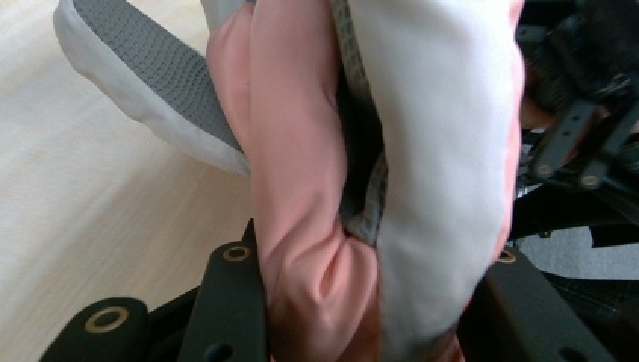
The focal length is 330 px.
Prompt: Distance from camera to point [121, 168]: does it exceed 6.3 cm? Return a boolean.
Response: true

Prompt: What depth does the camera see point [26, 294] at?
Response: That's 12.6 cm.

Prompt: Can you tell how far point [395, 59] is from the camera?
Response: Roughly 5.3 cm from the viewpoint.

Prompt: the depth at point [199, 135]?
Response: Roughly 8.4 cm.

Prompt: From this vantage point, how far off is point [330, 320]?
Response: 6.2 cm or so.

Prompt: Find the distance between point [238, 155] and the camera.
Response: 8.4 cm.

